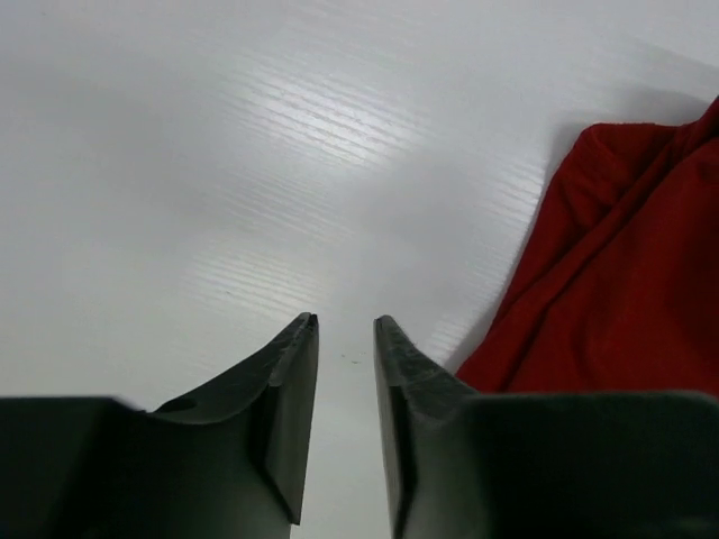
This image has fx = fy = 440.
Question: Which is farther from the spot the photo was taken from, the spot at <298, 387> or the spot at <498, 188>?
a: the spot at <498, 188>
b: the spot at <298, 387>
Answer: a: the spot at <498, 188>

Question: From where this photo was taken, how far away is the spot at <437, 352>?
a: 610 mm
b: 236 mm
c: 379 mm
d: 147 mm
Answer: b: 236 mm

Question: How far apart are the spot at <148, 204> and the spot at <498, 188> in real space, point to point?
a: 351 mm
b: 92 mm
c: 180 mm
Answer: c: 180 mm

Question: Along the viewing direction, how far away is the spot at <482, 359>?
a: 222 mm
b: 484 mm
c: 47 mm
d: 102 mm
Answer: a: 222 mm

